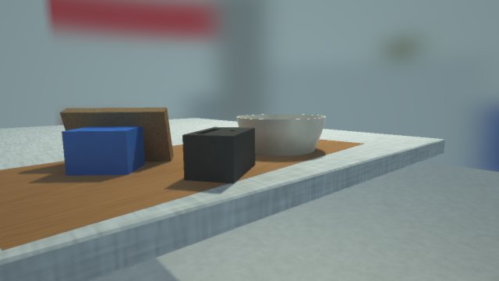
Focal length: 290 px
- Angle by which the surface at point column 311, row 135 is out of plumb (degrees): 18°
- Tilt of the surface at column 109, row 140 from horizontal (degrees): 90°
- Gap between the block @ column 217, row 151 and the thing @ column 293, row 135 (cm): 5 cm
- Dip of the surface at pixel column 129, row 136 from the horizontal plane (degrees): 90°
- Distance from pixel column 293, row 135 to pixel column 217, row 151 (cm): 16 cm
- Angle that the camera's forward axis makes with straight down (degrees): 82°
